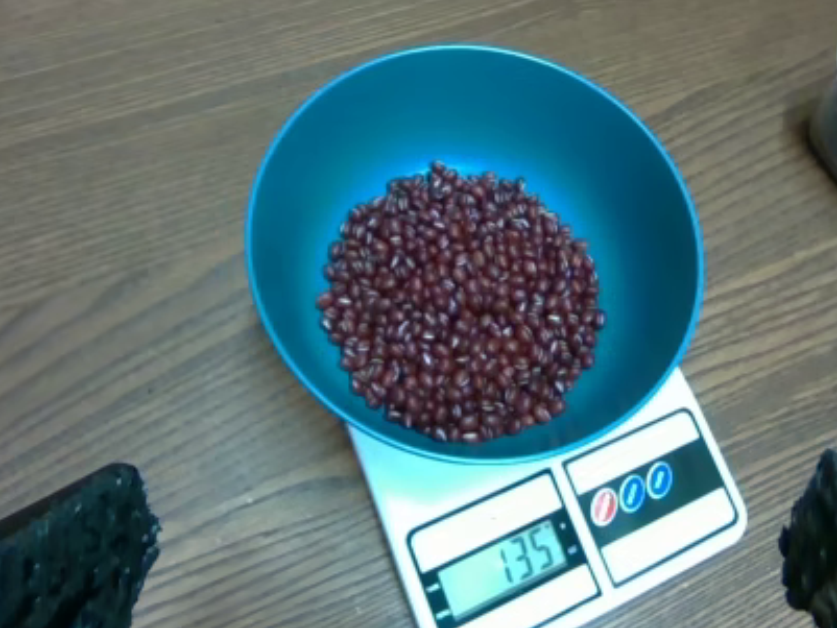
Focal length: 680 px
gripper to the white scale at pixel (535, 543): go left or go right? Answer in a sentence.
Measured against the claw, the white scale at pixel (535, 543) lies right.
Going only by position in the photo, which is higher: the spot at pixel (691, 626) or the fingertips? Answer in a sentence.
The fingertips are higher in the photo.
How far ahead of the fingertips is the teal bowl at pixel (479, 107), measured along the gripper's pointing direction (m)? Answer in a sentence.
In the pointing direction, the distance still to close between the jaws and the teal bowl at pixel (479, 107) is 0.230 m.
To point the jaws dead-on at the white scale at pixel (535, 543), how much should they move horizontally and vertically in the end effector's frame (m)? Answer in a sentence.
The in-plane displacement from the gripper axis to the white scale at pixel (535, 543) amounts to 0.022 m right and 0.157 m down.
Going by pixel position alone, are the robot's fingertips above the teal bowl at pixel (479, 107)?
No.
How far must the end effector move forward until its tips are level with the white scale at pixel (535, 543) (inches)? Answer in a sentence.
Counting only the direction the gripper points, the white scale at pixel (535, 543) is ahead of the jaw tips by 5.2 in.
